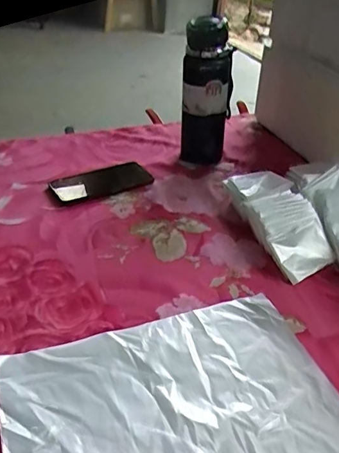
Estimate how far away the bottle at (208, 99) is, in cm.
75.7
